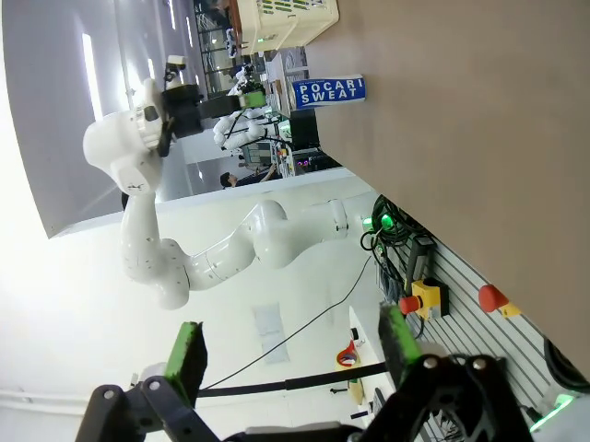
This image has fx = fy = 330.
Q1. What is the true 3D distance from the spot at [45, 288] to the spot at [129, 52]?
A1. 2795 millimetres or so.

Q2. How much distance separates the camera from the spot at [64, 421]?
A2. The spot at [64, 421] sits about 2017 millimetres away.

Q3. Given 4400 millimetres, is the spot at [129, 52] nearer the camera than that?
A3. yes

